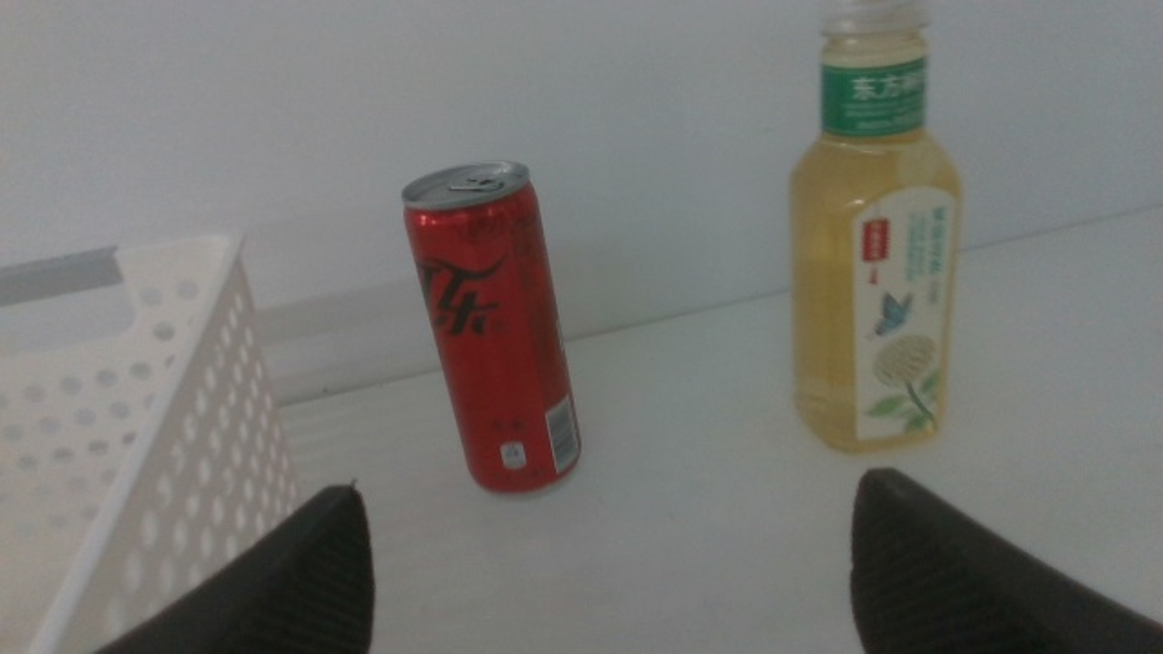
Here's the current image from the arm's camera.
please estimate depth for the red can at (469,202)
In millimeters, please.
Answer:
approximately 307 mm
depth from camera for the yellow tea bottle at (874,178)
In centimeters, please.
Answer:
approximately 31.9 cm
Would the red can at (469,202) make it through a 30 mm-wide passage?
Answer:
no
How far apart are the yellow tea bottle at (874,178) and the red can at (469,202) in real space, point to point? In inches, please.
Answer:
approximately 6.1 in
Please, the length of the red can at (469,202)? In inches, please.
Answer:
approximately 5.9 in
